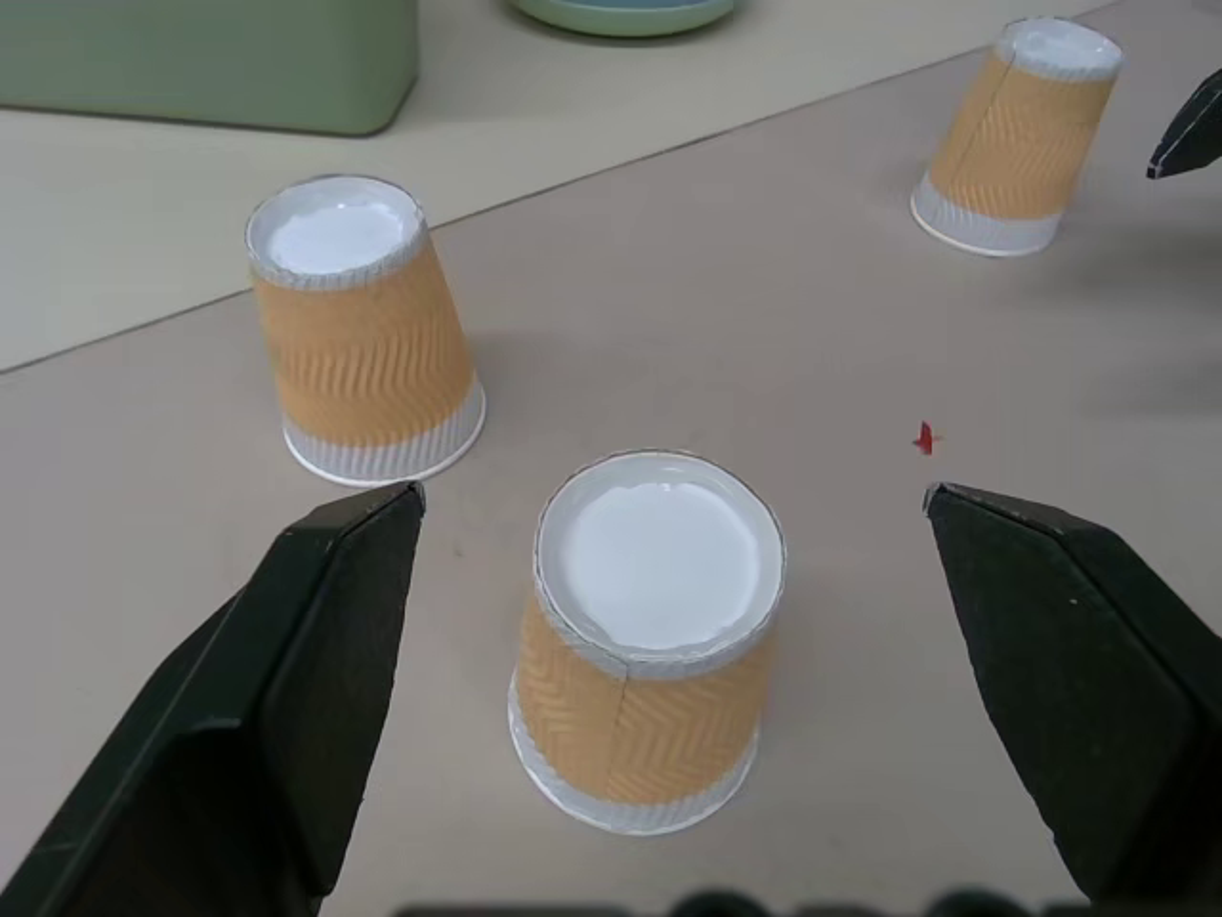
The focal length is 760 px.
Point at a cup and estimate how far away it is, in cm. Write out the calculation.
Location: (379, 390)
Edge pixels: (268, 349), (455, 310)
Apparent span = √((455 - 268)² + (349 - 310)²) = 191 px
Physical span ≈ 6.0 cm
Distance from the camera = focal length · physical span / apparent span = 760 · 6.0 / 191 = 23.9 cm
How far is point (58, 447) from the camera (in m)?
0.28
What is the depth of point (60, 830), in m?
0.05
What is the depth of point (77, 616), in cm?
23.3
